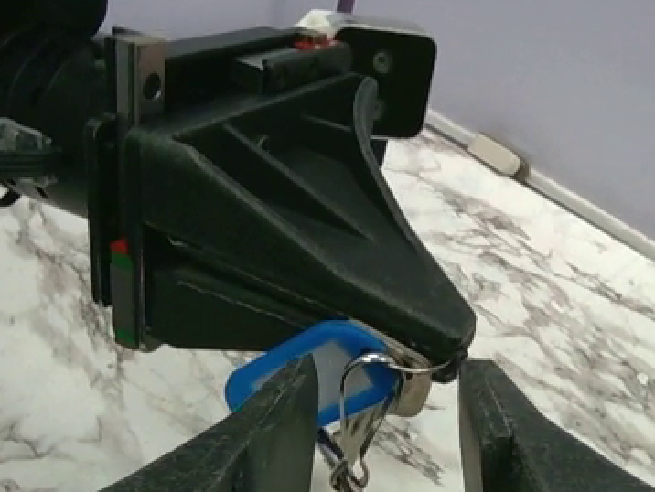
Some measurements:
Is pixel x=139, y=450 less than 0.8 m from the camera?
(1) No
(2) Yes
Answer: 2
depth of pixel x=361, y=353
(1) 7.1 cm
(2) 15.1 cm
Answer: 2
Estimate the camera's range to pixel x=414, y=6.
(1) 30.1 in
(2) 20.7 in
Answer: 1
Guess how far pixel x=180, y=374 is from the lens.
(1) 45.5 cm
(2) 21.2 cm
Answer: 1
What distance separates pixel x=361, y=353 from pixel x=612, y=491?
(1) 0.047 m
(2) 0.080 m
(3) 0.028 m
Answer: 2
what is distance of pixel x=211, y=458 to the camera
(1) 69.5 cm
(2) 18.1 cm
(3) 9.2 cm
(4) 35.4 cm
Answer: 3
